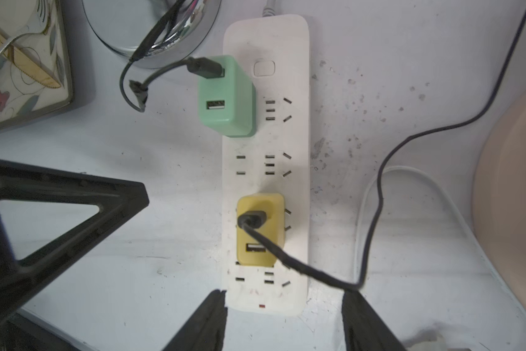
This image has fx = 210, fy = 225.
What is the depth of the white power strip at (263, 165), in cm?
17.9
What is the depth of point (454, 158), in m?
0.176
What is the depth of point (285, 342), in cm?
19.8
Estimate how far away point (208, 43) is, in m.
0.214
